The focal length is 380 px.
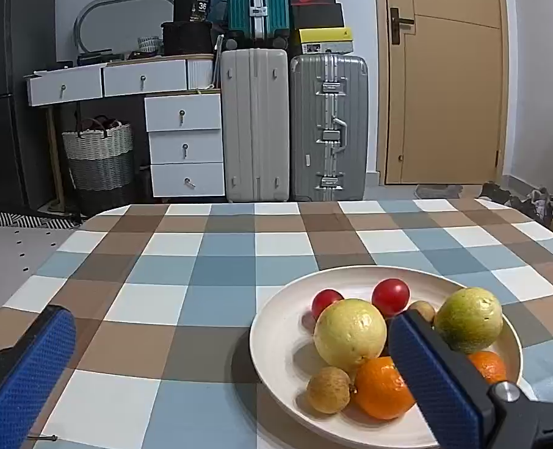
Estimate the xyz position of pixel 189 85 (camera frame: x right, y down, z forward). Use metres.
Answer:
(-0.414, -0.675, 1.703)

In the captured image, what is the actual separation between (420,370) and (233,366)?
190mm

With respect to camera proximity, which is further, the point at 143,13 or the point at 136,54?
the point at 143,13

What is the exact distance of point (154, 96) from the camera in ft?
5.58

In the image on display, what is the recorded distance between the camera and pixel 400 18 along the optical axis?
6.998 ft

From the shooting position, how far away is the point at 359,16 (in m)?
2.12

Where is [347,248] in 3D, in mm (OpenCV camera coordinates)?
(85, 29, 442)

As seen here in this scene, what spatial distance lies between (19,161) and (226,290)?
2122mm

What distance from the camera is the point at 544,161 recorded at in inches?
83.90

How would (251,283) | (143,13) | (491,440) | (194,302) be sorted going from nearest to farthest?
1. (491,440)
2. (194,302)
3. (251,283)
4. (143,13)

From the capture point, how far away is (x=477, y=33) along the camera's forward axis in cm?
217.9

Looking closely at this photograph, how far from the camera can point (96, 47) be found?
2.11 meters

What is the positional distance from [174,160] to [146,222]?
1.40m

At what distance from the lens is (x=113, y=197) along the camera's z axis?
1907 millimetres

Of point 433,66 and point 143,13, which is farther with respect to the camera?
point 433,66

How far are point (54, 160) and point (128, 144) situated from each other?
53.9 centimetres

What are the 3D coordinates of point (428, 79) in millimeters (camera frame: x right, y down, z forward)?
(1075, -972, 2302)

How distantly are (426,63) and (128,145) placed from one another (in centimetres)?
199.9

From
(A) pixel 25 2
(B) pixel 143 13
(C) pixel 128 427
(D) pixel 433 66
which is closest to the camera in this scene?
(C) pixel 128 427

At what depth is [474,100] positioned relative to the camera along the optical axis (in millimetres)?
2375

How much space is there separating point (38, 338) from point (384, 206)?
55.7cm

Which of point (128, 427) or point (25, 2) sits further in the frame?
point (25, 2)

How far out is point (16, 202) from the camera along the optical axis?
1936 millimetres
